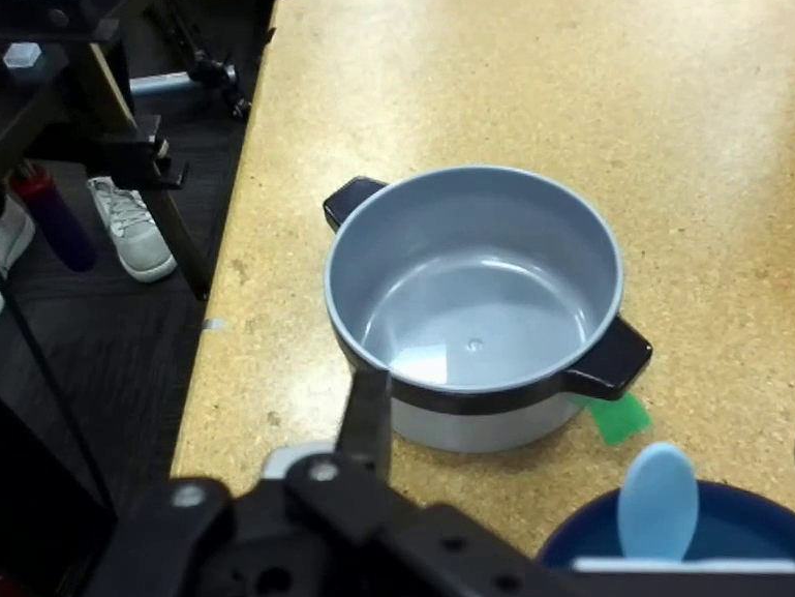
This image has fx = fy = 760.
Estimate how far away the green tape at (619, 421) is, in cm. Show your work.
True size ≈ 2.3 cm
Edges: (596, 424), (637, 397)
Size in pixels = √((637 - 596)² + (424 - 397)²) = 49 px
Depth = focal length × true size / size in pixels = 760 × 2.3 / 49 = 35.7 cm
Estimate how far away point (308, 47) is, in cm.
52.6
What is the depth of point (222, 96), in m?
1.659
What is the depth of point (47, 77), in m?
0.383
